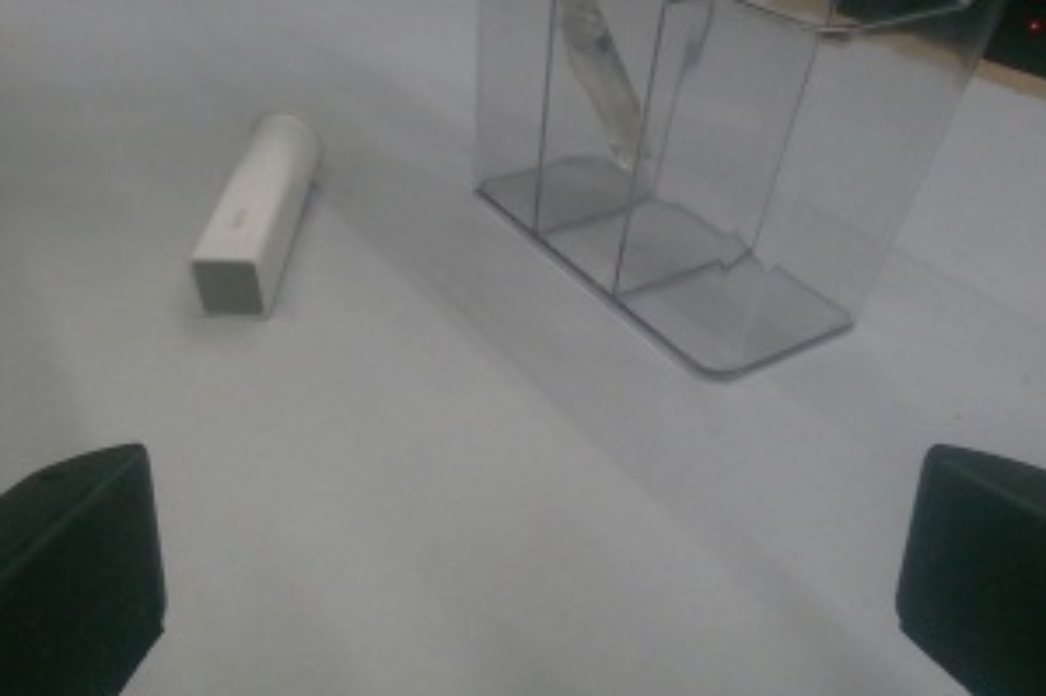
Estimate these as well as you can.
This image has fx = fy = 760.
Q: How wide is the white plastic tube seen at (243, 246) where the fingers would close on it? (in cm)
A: 2.3cm
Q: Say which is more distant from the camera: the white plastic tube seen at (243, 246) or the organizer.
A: the white plastic tube
